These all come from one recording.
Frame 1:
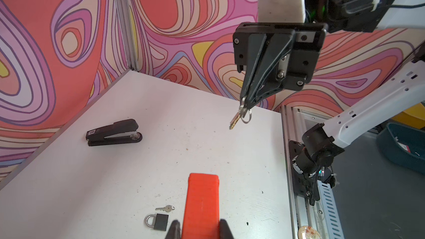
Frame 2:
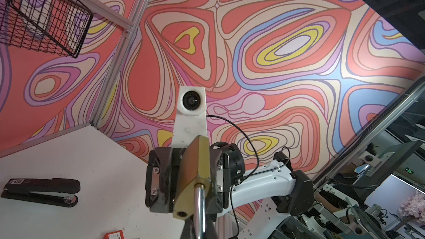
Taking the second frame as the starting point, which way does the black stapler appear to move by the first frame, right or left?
right
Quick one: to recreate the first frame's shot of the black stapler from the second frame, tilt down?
yes
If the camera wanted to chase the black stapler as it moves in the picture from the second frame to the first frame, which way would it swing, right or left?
right
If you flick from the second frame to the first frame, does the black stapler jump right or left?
right
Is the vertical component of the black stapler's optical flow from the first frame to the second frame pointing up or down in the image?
down
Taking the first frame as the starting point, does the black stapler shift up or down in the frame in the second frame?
down
